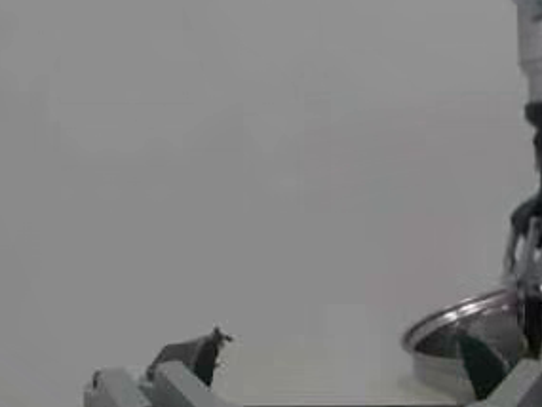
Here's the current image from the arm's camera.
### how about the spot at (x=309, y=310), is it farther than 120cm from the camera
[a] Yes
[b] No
b

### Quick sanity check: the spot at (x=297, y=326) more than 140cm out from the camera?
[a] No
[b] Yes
a

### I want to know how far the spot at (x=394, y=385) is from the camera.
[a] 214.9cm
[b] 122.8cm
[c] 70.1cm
c

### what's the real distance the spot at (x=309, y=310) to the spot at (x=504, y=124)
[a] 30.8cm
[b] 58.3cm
a

